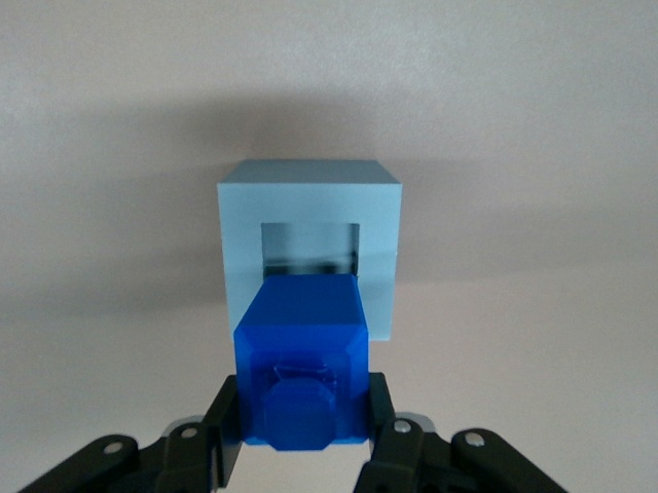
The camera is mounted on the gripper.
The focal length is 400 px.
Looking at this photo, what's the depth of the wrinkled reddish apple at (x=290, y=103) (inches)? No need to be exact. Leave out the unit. no wrinkled reddish apple visible
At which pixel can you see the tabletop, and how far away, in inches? (x=513, y=122), 10 inches
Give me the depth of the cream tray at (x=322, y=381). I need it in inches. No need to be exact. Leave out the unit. not in the image
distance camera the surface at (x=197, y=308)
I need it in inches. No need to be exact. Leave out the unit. 12
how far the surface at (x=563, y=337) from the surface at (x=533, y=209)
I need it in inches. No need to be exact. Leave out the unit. 5
